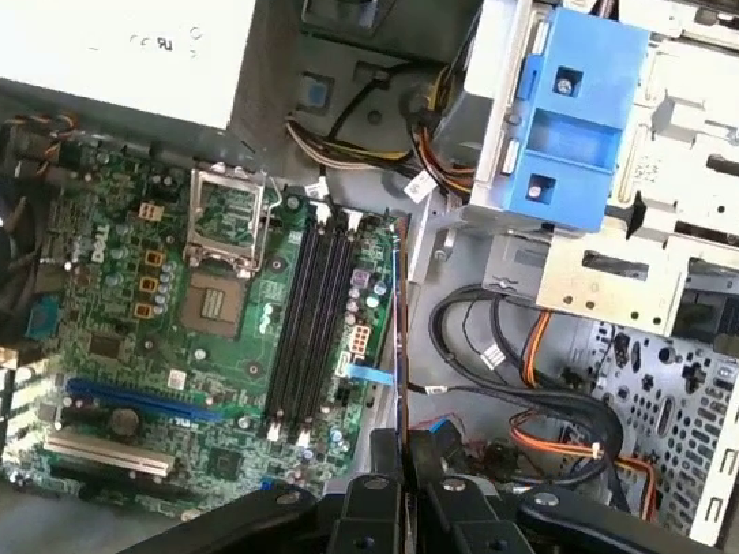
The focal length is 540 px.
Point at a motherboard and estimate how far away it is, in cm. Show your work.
Pixel: (210, 321)
Opposite edges: (173, 514), (237, 172)
Span in the image = sqrt((237 - 173)^2 + (514 - 172)^2) = 348 px
Physical span: about 24.5 cm
Distance from the camera = focal length * physical span / span in the image = 540 * 24.5 / 348 = 38.0 cm
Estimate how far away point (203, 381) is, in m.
0.377
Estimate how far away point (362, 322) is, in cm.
36.8
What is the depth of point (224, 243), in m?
0.360
